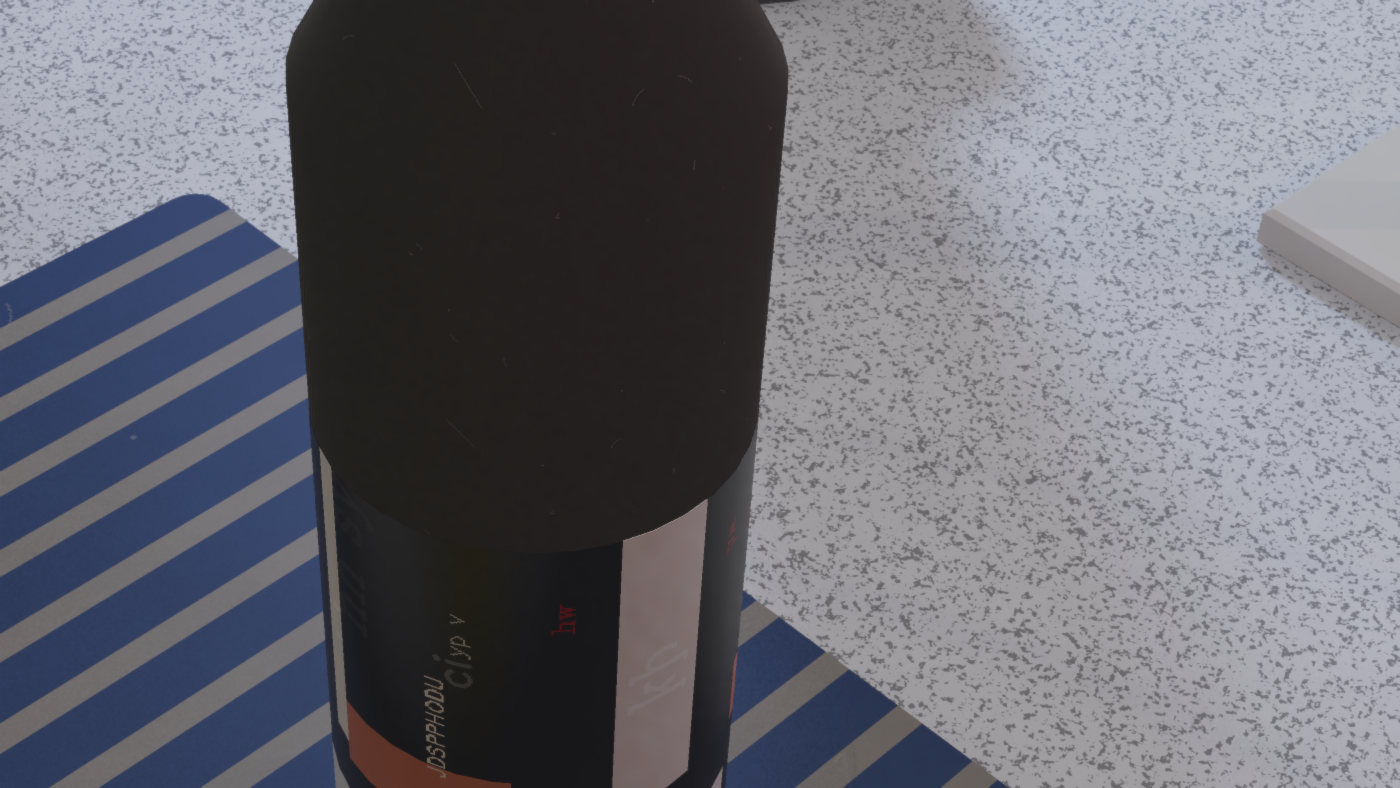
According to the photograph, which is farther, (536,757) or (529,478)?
(536,757)

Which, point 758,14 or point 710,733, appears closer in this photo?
point 758,14

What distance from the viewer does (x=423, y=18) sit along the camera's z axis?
408mm

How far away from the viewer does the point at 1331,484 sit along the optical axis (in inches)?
28.14

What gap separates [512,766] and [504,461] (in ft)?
0.277

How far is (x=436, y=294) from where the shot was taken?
426mm

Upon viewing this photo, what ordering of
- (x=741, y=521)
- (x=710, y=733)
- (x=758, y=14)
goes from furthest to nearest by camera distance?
1. (x=710, y=733)
2. (x=741, y=521)
3. (x=758, y=14)

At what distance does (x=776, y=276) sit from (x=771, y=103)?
1.102 feet

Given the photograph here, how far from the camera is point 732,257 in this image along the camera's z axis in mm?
440

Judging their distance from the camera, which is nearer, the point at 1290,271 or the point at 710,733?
the point at 710,733

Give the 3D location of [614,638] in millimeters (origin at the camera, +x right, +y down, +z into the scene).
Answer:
(-16, 47, 485)

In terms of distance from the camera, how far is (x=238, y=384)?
722 mm

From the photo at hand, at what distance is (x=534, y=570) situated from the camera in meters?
0.467

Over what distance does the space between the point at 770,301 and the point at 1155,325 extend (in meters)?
0.116

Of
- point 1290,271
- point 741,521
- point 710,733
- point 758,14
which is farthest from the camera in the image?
point 1290,271

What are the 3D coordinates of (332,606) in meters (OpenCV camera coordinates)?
(-0.074, 0.043, 0.511)

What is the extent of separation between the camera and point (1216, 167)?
32.36 inches

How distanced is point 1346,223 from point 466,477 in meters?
0.410

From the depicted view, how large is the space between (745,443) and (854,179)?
1.099 feet

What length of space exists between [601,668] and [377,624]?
0.045 meters

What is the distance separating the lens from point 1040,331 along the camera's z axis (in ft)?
2.485

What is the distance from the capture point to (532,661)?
1.589 ft

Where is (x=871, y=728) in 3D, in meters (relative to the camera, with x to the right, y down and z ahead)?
(0.043, 0.084, 0.640)
